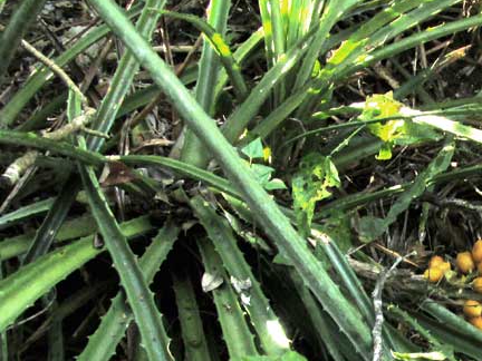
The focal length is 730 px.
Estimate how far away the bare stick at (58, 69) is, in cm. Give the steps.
Endpoints: (22, 39), (88, 101)
Real size ≈ 13.5 cm
Apparent size = √((88 − 22)² + (101 − 39)²) = 91 px
Depth = focal length × real size / apparent size = 730 × 13.5 / 91 = 108.3 cm
